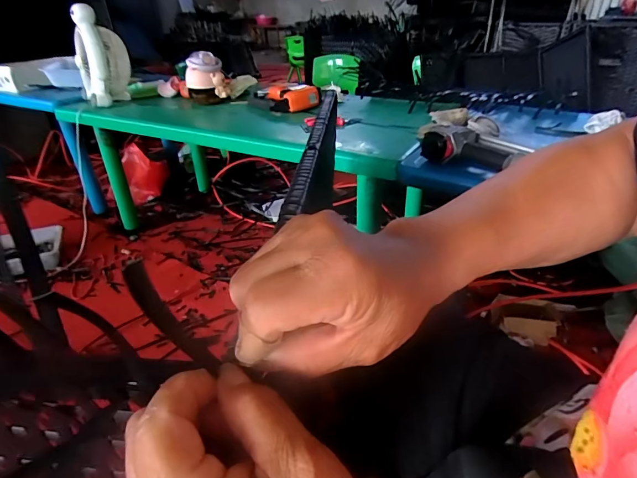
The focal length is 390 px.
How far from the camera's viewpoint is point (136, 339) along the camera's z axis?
1.03 metres

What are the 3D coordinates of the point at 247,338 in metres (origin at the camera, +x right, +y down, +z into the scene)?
(-0.029, 0.041, 0.161)

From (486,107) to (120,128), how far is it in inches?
41.55

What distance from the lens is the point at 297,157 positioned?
91.0cm

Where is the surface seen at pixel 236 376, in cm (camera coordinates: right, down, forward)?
(-3.5, 5.8, 16.5)

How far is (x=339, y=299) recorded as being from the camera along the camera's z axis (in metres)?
0.15

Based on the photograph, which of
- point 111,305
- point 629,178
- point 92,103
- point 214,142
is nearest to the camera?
point 629,178

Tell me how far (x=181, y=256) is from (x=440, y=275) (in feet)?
4.32

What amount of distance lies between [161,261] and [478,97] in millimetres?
1115

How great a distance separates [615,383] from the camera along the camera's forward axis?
0.19 m

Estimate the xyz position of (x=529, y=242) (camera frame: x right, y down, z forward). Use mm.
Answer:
(125, 2, 231)

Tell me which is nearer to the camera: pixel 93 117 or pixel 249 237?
pixel 93 117

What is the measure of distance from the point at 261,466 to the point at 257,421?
0.047 feet

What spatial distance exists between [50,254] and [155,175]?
594 millimetres

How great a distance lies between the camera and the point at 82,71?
1254mm

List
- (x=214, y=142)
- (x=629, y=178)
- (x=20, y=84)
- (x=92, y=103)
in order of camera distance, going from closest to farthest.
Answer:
1. (x=629, y=178)
2. (x=214, y=142)
3. (x=92, y=103)
4. (x=20, y=84)

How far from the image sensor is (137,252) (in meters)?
1.39

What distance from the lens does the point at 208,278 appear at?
4.024ft

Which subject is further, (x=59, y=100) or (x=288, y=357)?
(x=59, y=100)

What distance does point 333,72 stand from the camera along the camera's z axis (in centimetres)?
238.7

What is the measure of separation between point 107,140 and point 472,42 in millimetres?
1831

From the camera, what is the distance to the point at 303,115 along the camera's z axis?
3.726 feet

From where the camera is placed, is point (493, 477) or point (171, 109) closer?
point (493, 477)
